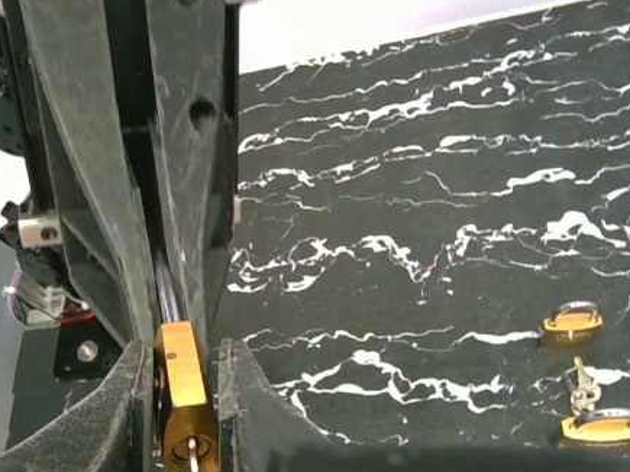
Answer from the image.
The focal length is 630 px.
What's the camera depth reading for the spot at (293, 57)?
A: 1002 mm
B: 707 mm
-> B
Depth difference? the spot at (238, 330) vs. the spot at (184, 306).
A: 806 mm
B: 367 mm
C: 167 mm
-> B
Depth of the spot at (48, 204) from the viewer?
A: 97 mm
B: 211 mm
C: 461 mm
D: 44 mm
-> B
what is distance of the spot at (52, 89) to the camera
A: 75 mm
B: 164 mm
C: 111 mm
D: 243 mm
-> B
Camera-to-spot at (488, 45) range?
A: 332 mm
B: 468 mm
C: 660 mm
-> C
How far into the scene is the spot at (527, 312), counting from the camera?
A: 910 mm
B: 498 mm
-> B
